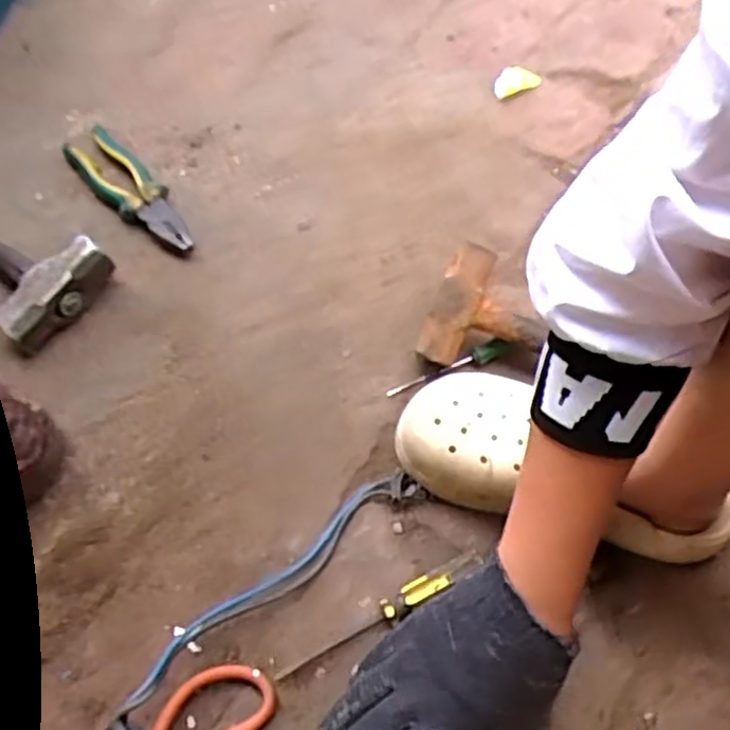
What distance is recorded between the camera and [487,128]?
776mm

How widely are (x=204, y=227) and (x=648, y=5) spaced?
581 mm

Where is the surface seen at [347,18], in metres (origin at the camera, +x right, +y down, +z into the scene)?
(-0.020, -0.400, 0.864)

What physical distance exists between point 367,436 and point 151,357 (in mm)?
207

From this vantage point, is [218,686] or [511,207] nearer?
[218,686]

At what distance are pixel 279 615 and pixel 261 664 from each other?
1.41 inches

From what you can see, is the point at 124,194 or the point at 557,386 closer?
the point at 557,386

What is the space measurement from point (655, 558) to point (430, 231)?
0.35 m

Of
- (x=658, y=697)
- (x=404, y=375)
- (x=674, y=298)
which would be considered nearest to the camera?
(x=674, y=298)

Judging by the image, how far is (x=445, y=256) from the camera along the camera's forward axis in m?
0.70

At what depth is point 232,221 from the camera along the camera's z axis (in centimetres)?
73.9

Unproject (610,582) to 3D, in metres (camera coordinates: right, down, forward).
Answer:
(0.186, 0.164, 0.566)

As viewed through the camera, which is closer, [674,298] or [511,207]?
[674,298]

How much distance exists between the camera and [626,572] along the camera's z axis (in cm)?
56.9

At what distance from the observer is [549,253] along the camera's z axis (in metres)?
0.35

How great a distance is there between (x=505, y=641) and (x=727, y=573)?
23.4 cm

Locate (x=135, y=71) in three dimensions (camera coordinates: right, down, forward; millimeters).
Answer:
(-264, -339, 865)

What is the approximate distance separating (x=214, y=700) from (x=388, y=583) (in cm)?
14.8

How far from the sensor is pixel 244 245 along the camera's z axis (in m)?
0.72

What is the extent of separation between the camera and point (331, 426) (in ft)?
2.05

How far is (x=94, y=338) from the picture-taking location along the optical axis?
67.7 centimetres

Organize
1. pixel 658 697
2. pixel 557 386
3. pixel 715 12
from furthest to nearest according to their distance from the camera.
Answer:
pixel 658 697 → pixel 557 386 → pixel 715 12

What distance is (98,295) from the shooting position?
2.266 feet
